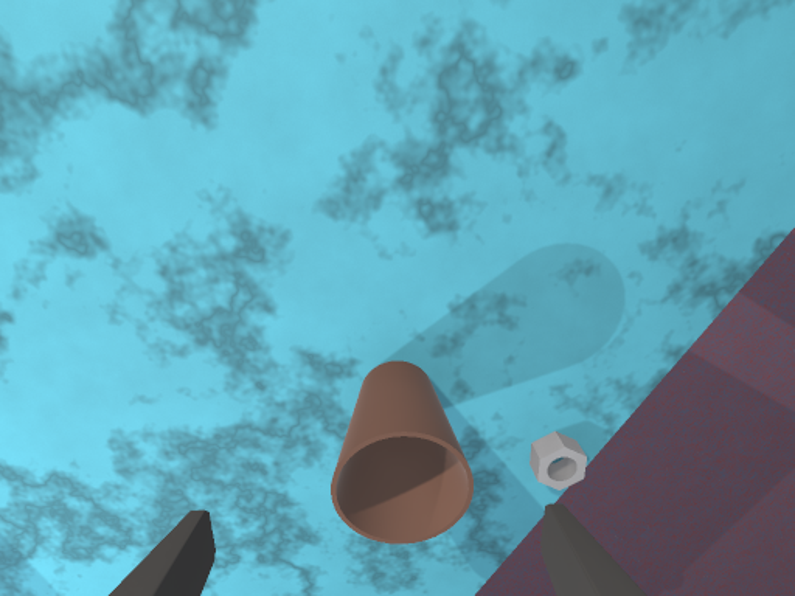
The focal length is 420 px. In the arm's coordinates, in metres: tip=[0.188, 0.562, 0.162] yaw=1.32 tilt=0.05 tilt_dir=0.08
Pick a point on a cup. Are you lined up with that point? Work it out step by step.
Cup: pixel (401, 469)
Spot straight below the gripper: (380, 289)
Gap right in the image ~ 0.013 m
Gap up in the image ~ -0.119 m
Image right, in the arm's axes = (cos(yaw), sin(yaw)) = (cos(1.32), sin(1.32)) = (0.248, 0.969)
Image up, in the arm's axes = (-sin(yaw), cos(yaw)) = (-0.969, 0.248)
Move = gap right * image right + gap up * image up = 0.013 * (0.248, 0.969) + (-0.119) * (-0.969, 0.248) = (0.119, -0.017) m
New position = tip + move = (0.188, 0.562) + (0.119, -0.017) = (0.307, 0.545) m
Distance to move = sqrt(0.119**2 + (-0.017)**2) = 0.120 m
Lined up (within 0.02 m)? 0.120 >= 0.02, so no
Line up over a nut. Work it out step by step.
Nut: pixel (562, 467)
Spot straight below the gripper: (380, 289)
Gap right in the image ~ 0.152 m
Gap up in the image ~ -0.159 m
Image right, in the arm's axes = (cos(yaw), sin(yaw)) = (cos(1.32), sin(1.32)) = (0.248, 0.969)
Image up, in the arm's axes = (-sin(yaw), cos(yaw)) = (-0.969, 0.248)
Move = gap right * image right + gap up * image up = 0.152 * (0.248, 0.969) + (-0.159) * (-0.969, 0.248) = (0.192, 0.108) m
New position = tip + move = (0.188, 0.562) + (0.192, 0.108) = (0.380, 0.670) m
Distance to move = sqrt(0.192**2 + 0.108**2) = 0.220 m
Lined up to begin with (within 0.02 m)? 0.220 >= 0.02, so no
